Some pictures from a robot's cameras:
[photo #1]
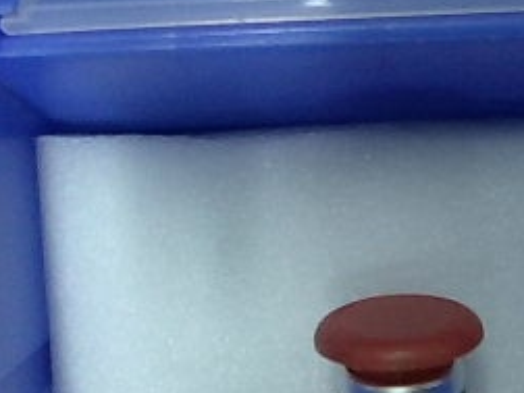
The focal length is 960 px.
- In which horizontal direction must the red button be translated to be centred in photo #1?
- left
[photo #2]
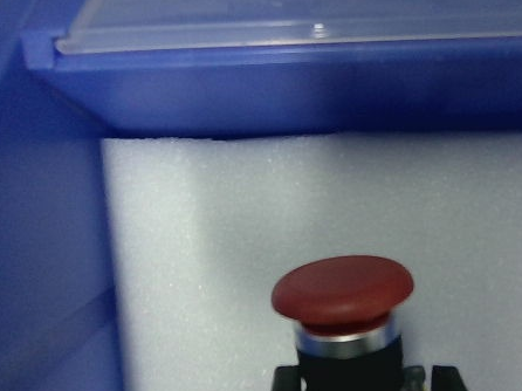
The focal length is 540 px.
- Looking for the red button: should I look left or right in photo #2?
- right
